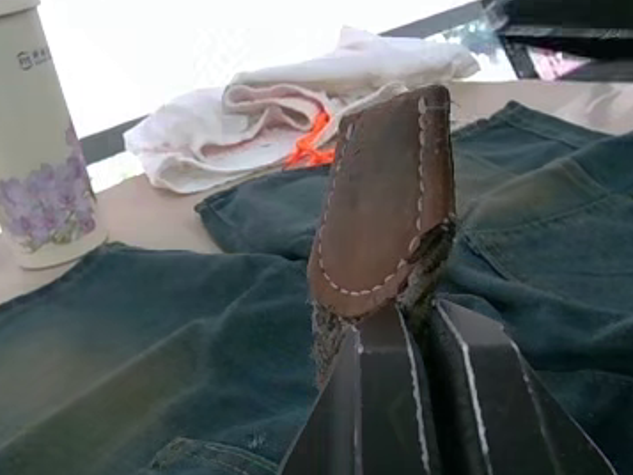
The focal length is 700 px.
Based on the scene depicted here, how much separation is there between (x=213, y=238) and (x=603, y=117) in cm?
32.6

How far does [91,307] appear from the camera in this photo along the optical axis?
1.292 ft

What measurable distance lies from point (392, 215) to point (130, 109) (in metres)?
0.78

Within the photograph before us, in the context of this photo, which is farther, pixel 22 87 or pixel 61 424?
pixel 22 87

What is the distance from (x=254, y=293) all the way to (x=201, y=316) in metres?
0.03

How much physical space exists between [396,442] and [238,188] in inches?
17.68

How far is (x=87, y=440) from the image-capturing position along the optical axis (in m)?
0.28

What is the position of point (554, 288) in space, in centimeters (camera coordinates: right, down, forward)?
(10.8, 2.3, 31.0)

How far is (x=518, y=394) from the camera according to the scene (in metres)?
0.07

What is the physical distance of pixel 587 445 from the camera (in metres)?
0.07

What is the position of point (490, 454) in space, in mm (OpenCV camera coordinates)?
(16, 20, 62)

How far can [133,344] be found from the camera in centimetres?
34.3

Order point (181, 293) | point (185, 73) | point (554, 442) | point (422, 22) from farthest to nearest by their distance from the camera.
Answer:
1. point (422, 22)
2. point (185, 73)
3. point (181, 293)
4. point (554, 442)

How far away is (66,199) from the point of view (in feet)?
1.57

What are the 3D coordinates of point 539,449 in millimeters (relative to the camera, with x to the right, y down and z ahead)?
(21, 20, 63)

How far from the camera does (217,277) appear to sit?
1.208 feet

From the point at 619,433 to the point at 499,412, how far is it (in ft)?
0.57

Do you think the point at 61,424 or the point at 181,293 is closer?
the point at 61,424

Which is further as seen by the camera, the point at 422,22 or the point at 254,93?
the point at 422,22

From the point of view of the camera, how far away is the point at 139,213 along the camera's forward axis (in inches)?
21.67

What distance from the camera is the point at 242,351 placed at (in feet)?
0.98

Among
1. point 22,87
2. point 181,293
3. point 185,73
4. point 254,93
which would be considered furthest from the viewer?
point 185,73

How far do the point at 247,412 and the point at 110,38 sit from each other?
666 mm
